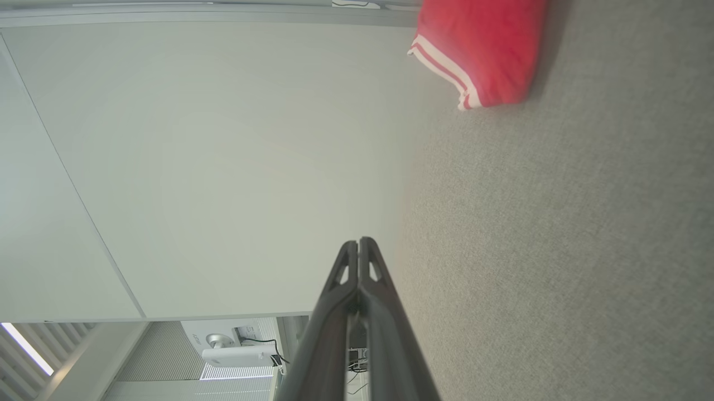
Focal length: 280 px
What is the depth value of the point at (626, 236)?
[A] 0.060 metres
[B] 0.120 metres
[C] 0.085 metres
[B] 0.120 metres
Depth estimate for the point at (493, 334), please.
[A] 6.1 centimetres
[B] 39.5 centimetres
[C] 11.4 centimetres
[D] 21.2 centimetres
[D] 21.2 centimetres
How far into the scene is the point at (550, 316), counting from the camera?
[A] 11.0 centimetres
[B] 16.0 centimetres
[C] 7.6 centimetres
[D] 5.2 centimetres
[B] 16.0 centimetres
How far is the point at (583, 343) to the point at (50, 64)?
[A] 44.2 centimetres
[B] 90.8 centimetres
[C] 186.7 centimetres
[B] 90.8 centimetres
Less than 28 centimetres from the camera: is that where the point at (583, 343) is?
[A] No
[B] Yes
[B] Yes
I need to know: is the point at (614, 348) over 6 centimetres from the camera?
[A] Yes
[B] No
[A] Yes
